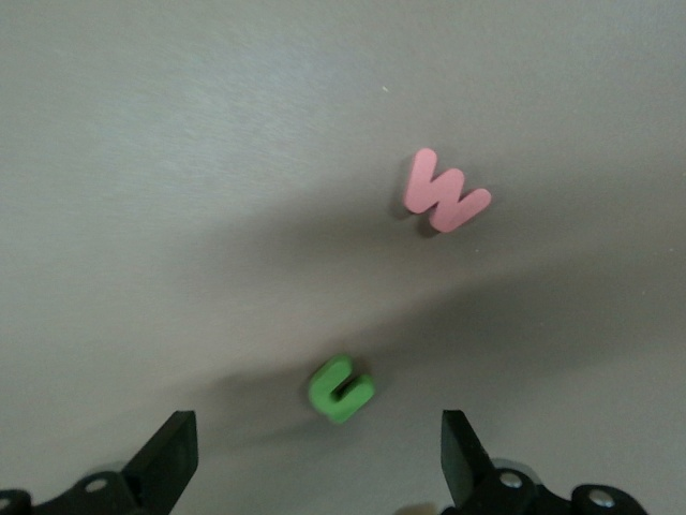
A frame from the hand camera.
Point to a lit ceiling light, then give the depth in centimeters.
No lit ceiling light in view.

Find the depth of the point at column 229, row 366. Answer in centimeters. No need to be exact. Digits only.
18

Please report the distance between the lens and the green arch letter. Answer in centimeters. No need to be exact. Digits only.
19

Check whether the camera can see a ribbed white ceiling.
No.

